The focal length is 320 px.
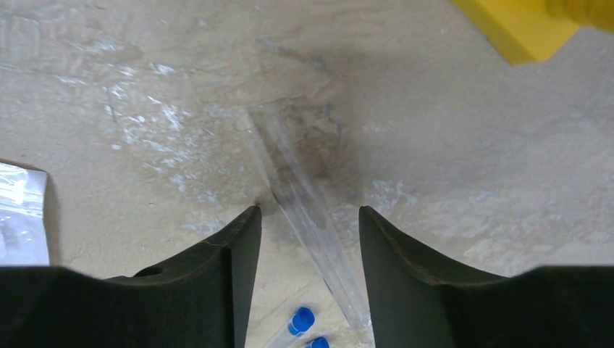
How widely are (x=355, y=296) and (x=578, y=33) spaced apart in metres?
0.174

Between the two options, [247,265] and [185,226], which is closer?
[247,265]

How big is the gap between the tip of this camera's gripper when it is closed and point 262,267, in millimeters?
53

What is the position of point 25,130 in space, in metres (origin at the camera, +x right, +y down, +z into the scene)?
(-0.109, -0.018, 0.118)

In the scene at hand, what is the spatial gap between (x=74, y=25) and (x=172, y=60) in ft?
0.098

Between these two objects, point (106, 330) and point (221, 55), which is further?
point (221, 55)

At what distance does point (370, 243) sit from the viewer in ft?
0.388

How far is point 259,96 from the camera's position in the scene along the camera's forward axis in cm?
11.8

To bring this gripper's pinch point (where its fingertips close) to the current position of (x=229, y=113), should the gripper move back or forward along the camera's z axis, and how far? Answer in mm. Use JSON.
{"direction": "back", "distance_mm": 29}

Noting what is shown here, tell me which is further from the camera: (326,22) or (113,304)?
(326,22)

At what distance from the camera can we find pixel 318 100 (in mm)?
121

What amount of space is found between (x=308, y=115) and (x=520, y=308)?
9.9 centimetres

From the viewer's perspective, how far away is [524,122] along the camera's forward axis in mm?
134

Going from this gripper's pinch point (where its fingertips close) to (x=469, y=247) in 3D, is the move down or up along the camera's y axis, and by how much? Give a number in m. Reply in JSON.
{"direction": "down", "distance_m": 0.025}

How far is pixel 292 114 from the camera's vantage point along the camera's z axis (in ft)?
0.406

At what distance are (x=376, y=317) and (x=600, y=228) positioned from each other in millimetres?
167

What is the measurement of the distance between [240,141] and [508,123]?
0.375 ft

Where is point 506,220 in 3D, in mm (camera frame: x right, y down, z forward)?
(107, 22, 172)

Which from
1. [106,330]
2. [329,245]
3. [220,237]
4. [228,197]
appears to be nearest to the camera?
[106,330]

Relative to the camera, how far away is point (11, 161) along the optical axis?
0.412 feet

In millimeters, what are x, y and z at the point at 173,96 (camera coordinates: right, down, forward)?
(-51, -30, 115)

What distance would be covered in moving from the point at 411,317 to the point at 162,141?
0.360 ft

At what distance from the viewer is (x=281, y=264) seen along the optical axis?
179 millimetres

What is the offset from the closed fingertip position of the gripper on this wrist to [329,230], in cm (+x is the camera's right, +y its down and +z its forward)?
(1.0, 1.2, 1.5)

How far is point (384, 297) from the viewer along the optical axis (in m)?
0.096

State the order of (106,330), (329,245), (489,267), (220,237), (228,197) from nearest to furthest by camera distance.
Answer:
(106,330)
(220,237)
(228,197)
(329,245)
(489,267)

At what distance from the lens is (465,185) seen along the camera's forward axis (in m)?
0.154
